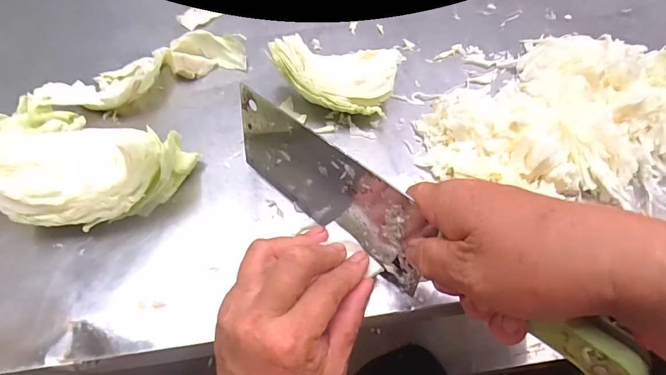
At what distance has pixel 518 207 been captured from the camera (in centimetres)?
18.7

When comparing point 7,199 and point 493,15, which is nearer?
point 7,199

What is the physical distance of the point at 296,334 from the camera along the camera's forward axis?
227 millimetres

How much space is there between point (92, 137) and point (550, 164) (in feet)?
1.25

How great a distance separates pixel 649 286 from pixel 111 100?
43.0 centimetres

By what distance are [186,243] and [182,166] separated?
6.9 centimetres

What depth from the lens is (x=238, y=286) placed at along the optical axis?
0.829 ft

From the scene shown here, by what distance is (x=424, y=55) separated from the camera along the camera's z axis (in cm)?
47.0

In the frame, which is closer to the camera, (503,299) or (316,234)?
(503,299)

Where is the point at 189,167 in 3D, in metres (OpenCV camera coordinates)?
(-0.122, -0.017, 0.361)

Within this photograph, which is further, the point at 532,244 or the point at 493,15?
the point at 493,15

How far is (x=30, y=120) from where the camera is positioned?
0.36m

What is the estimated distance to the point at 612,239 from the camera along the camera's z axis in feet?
0.54

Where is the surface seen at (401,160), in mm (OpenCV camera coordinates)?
(60, -24, 374)

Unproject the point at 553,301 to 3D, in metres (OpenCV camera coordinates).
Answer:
(0.090, 0.046, 0.173)

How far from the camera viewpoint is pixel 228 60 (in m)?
0.47

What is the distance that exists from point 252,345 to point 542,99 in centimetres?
32.1

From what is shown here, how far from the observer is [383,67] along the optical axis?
38.9 centimetres

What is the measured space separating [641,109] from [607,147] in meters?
0.04

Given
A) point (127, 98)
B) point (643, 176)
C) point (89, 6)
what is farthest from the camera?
point (89, 6)

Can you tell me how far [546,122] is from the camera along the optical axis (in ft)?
1.18

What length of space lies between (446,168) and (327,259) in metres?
0.15

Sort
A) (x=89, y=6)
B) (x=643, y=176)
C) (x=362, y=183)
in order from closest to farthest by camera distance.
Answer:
(x=362, y=183)
(x=643, y=176)
(x=89, y=6)
